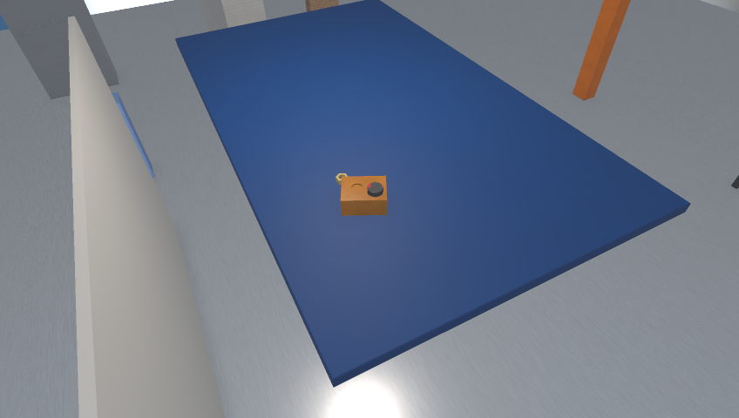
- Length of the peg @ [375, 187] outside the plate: 12 mm
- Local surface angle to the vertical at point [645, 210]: 90 degrees
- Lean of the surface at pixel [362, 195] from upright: 88 degrees
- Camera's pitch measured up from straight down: 46 degrees
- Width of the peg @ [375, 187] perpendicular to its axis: 34 mm
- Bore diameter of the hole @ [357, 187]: 25 mm
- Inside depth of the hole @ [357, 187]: 3 mm
